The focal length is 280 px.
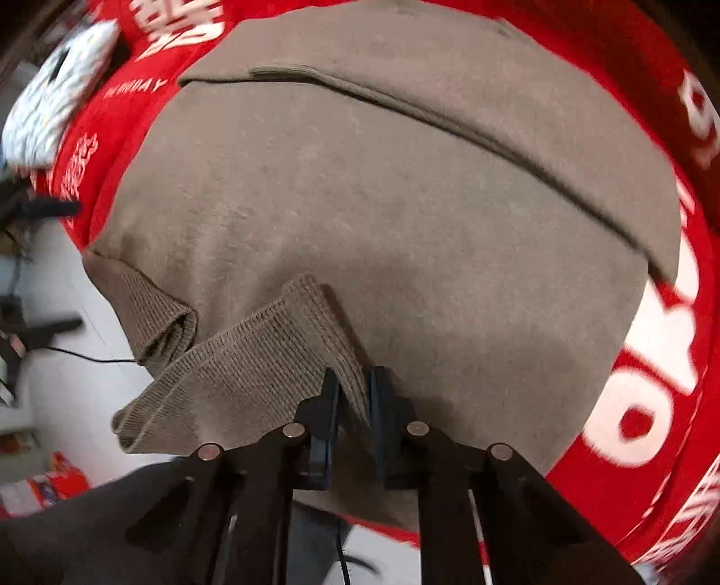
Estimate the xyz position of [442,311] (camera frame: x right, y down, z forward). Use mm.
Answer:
(39, 2, 119)

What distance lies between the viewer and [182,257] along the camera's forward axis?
5.88 inches

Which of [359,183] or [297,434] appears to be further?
[359,183]

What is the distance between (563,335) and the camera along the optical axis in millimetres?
106

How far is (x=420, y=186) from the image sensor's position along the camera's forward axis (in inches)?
4.73

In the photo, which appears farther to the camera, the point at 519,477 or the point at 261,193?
the point at 261,193

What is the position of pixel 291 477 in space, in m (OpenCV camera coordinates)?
(-0.018, 0.048, 0.066)

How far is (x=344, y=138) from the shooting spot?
0.420 ft

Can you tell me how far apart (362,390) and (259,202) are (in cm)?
11.0

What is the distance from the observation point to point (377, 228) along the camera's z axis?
0.410 feet

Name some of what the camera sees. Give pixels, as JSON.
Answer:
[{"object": "red-covered table", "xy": [652, 359]}]

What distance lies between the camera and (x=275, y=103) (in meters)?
0.138

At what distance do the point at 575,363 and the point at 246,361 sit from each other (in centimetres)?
16.5

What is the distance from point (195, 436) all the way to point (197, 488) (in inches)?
3.90

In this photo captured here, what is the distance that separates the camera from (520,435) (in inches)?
4.32

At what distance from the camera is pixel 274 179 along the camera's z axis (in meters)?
0.136

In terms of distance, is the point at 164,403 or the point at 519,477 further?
the point at 164,403

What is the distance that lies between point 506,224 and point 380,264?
0.209ft
